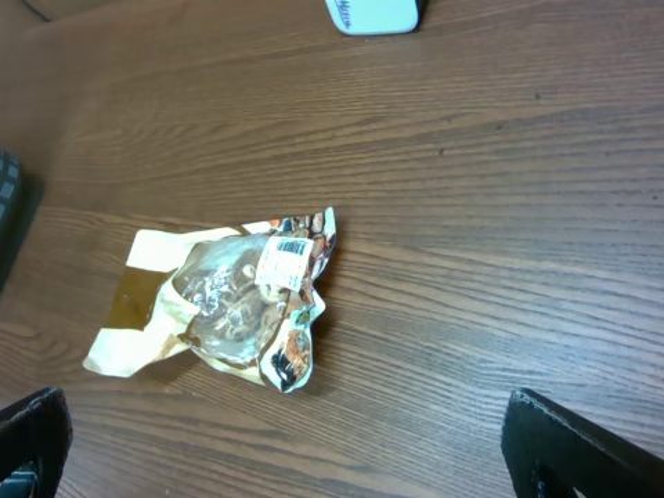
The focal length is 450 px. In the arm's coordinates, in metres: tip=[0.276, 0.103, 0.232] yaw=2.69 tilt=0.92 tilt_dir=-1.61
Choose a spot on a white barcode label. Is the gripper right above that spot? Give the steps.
White barcode label: at (282, 264)
Spot straight below the gripper: (455, 424)
Gap right in the image ≈ -0.113 m
Gap up in the image ≈ 0.120 m
Image right, in the arm's axes = (cos(yaw), sin(yaw)) = (cos(2.69), sin(2.69)) = (-0.900, 0.436)
Image up, in the arm's axes = (-sin(yaw), cos(yaw)) = (-0.436, -0.900)
Move = gap right × image right + gap up × image up = -0.113 × (-0.900, 0.436) + 0.120 × (-0.436, -0.900) = (0.049, -0.157) m
Goal = tip + move = (0.276, 0.103) + (0.049, -0.157) = (0.325, -0.054) m
Length of the move = √(0.049² + (-0.157)²) = 0.164 m
Lined up (within 0.02 m)? 0.164 ≥ 0.02, so no
